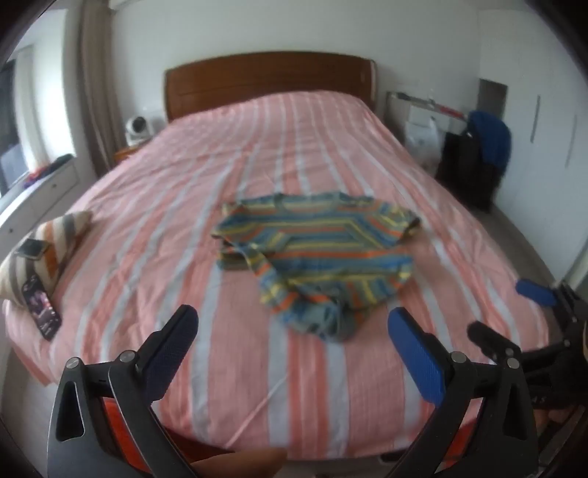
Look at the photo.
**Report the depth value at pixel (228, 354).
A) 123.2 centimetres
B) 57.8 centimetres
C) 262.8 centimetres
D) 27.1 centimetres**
D

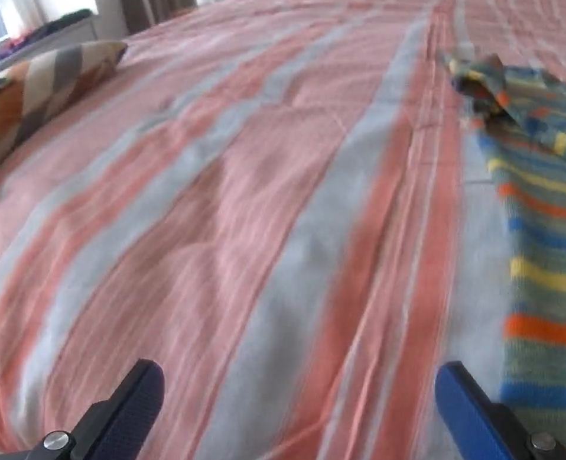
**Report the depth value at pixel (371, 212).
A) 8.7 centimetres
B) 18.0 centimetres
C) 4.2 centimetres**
B

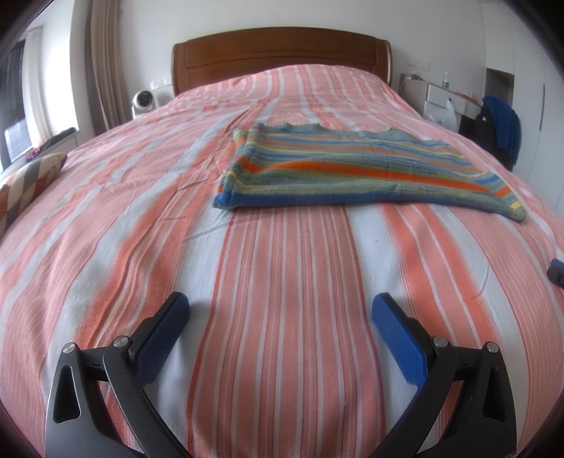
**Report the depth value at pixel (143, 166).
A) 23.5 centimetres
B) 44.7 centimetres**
A

